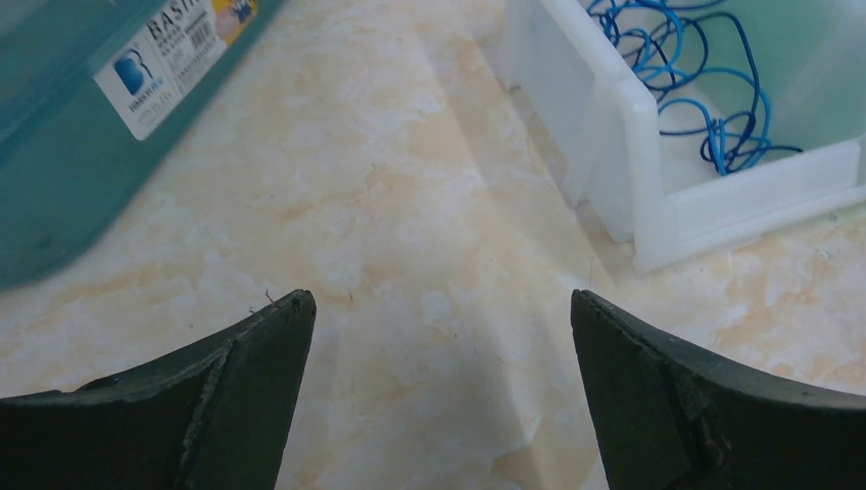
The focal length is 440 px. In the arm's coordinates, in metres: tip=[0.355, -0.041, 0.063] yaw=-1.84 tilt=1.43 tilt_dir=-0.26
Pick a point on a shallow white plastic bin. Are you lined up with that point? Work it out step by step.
Shallow white plastic bin: at (666, 203)
Where the gripper would land, going straight down: (449, 351)
Error right in the picture: about 0.088 m
Error up in the picture: about 0.040 m
Picture right, in the arm's axes = (cos(yaw), sin(yaw)) = (cos(-1.84), sin(-1.84)) = (-0.266, -0.964)
Picture up, in the arm's axes = (-sin(yaw), cos(yaw)) = (0.964, -0.266)
Move = error right * picture right + error up * picture up = 0.088 * (-0.266, -0.964) + 0.040 * (0.964, -0.266) = (0.015, -0.095) m
New position = tip + move = (0.355, -0.041) + (0.015, -0.095) = (0.370, -0.136) m
Distance to move = sqrt(0.015^2 + (-0.095)^2) = 0.096 m
Lined up (within 0.02 m)? 0.096 >= 0.02, so no
